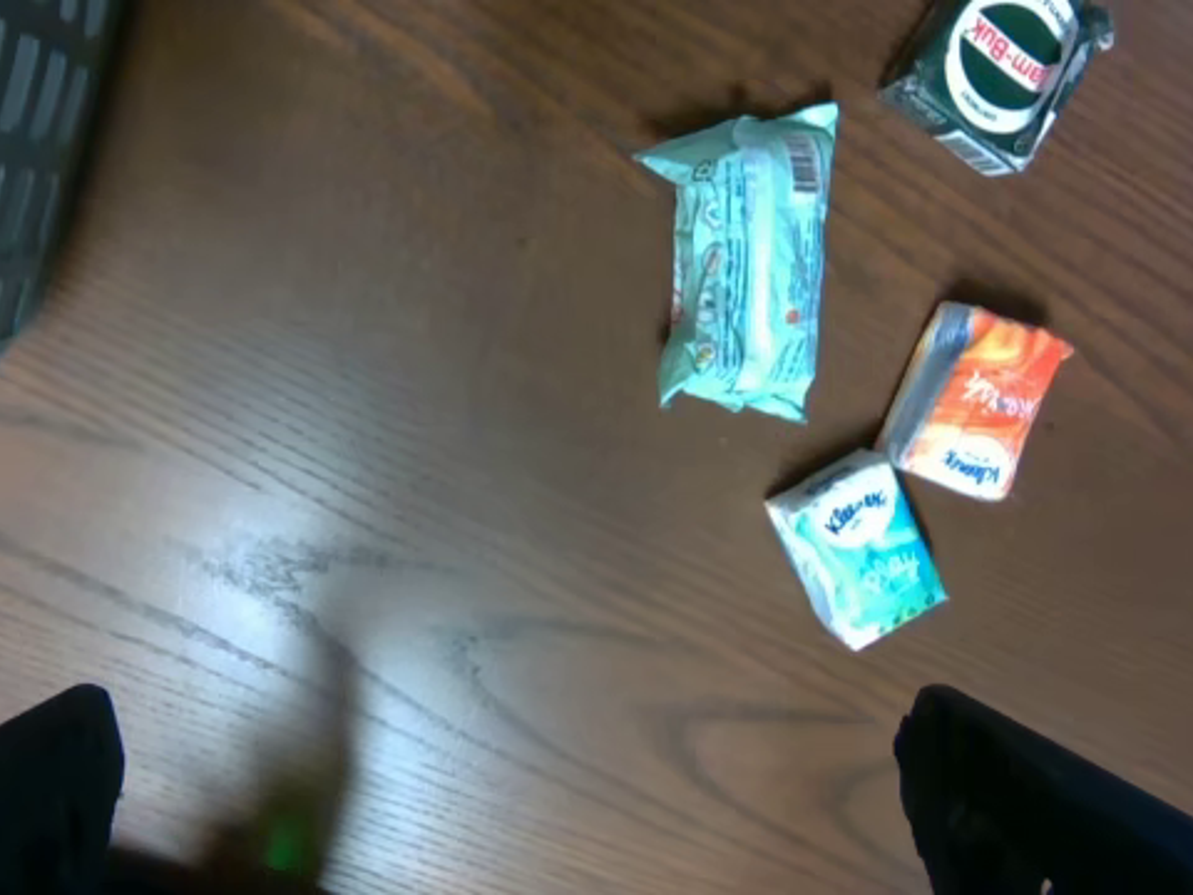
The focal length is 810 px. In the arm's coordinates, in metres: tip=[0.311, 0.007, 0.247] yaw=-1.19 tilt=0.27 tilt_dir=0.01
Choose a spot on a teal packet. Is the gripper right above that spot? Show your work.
Teal packet: at (749, 170)
Spot straight below the gripper: (442, 407)
Error right in the picture ≈ 0.114 m
Error up in the picture ≈ 0.094 m
Picture right, in the arm's axes = (cos(yaw), sin(yaw)) = (cos(-1.19), sin(-1.19)) = (0.372, -0.928)
Picture up, in the arm's axes = (-sin(yaw), cos(yaw)) = (0.928, 0.372)
Move = error right · picture right + error up · picture up = 0.114 · (0.372, -0.928) + 0.094 · (0.928, 0.372) = (0.130, -0.071) m
Goal = tip + move = (0.311, 0.007) + (0.130, -0.071) = (0.441, -0.064) m
Distance to move = √(0.130² + (-0.071)²) = 0.148 m
Lined up (within 0.02 m)? 0.148 ≥ 0.02, so no
